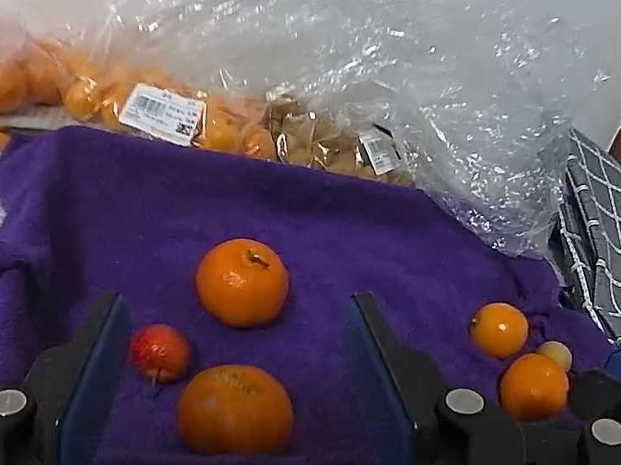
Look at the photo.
Cropping in from just one edge, from which edge, bottom or top, would the orange near (241, 277) survive longer than the small red fruit near (158, 352)? Answer: bottom
Viewed in portrait after an anticlockwise quarter-turn, does the purple towel near (102, 210) lie toward the top or bottom? Answer: bottom
